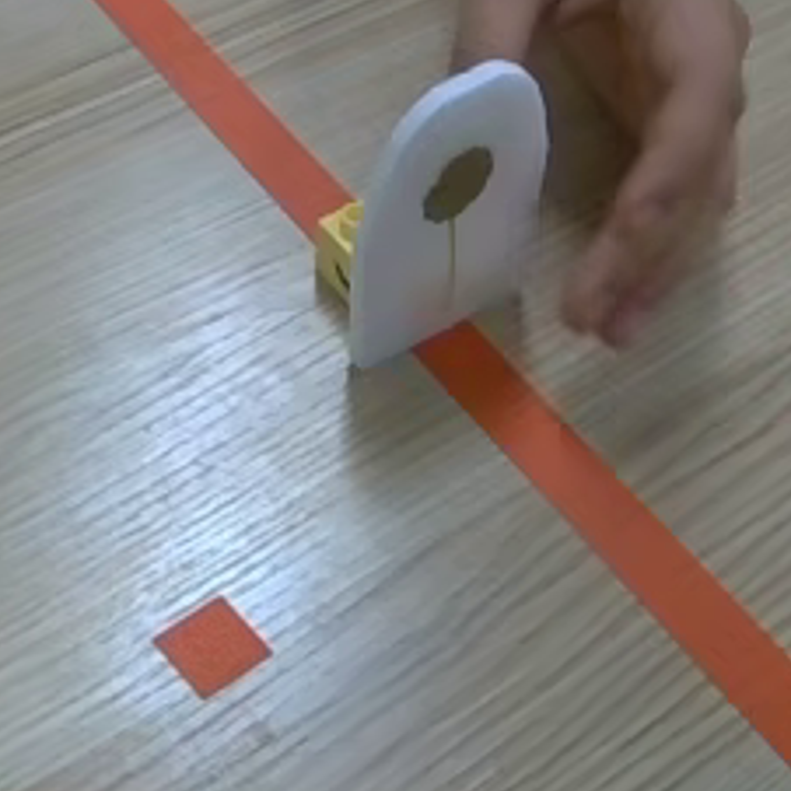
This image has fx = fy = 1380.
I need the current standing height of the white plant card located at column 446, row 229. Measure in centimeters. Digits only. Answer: 7.9
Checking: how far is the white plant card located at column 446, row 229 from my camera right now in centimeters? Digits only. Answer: 33.2
